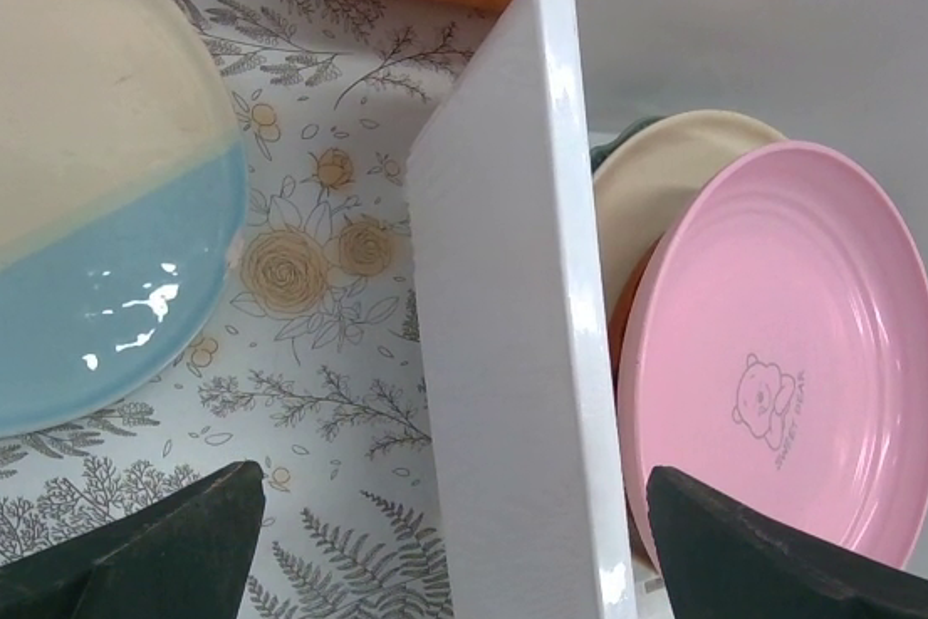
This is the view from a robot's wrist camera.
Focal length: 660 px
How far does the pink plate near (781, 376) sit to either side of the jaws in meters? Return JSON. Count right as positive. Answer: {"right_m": 0.130}
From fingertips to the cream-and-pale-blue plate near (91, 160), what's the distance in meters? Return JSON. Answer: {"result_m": 0.221}
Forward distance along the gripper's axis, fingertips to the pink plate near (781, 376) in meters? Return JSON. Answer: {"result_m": 0.096}
